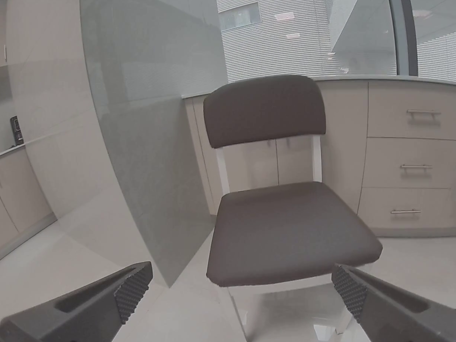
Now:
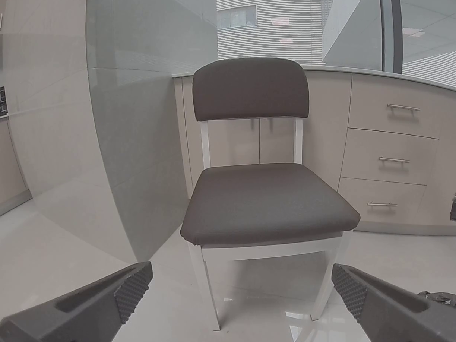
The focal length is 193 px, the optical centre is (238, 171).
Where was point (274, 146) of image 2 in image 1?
[293, 162]
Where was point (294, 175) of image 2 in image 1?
[314, 199]
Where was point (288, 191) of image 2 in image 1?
[310, 221]
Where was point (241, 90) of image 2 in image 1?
[255, 113]
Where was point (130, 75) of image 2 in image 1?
[140, 105]
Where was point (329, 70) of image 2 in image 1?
[343, 79]
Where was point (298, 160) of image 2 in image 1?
[318, 178]
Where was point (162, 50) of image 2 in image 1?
[170, 72]
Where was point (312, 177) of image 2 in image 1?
[332, 199]
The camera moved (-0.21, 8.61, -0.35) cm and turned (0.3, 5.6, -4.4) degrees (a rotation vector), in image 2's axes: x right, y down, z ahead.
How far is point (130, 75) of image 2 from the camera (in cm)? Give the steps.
In image 1: (140, 105)
Lens distortion: too large to triangulate
Estimated depth: about 60.0 cm
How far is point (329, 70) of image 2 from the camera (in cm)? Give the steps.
In image 1: (343, 79)
Lens distortion: too large to triangulate
Estimated depth: about 66.1 cm
